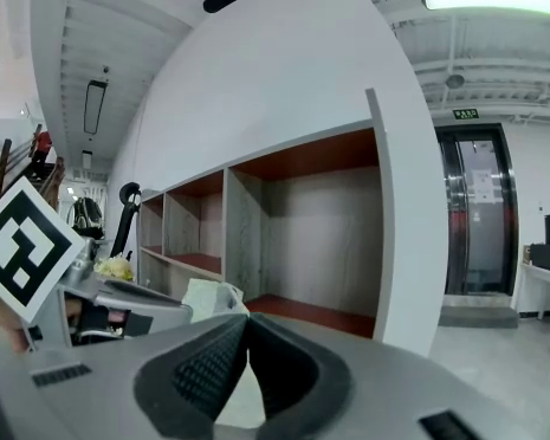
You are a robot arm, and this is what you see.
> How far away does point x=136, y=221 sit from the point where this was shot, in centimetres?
108.2 centimetres
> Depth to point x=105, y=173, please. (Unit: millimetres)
3683 millimetres
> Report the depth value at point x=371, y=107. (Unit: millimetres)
181 millimetres
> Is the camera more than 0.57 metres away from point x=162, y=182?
Yes
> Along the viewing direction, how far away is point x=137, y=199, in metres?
1.021 metres
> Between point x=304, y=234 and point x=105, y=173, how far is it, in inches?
236.5 inches
